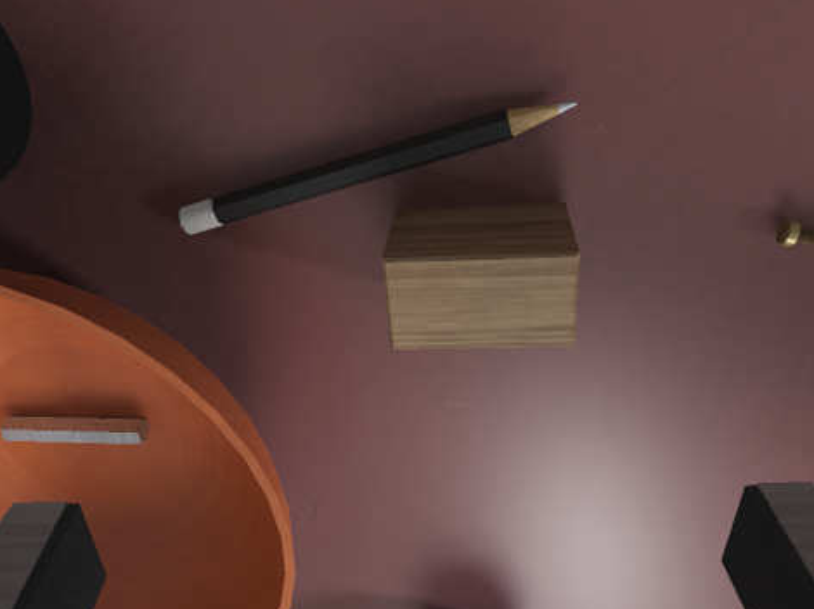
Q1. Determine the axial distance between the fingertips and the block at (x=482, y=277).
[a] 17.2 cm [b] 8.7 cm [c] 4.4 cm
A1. [b] 8.7 cm

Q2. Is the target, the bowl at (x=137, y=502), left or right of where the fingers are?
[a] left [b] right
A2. [a] left

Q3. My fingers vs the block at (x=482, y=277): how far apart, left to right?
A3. 1.9 cm right.

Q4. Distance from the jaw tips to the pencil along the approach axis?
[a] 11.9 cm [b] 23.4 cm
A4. [a] 11.9 cm

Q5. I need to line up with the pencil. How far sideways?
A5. 1.0 cm left.

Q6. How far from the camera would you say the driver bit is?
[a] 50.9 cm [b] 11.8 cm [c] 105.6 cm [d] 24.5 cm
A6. [d] 24.5 cm

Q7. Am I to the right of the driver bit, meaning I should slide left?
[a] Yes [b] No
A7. [a] Yes

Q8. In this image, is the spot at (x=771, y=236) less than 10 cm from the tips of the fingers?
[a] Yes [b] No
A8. [b] No

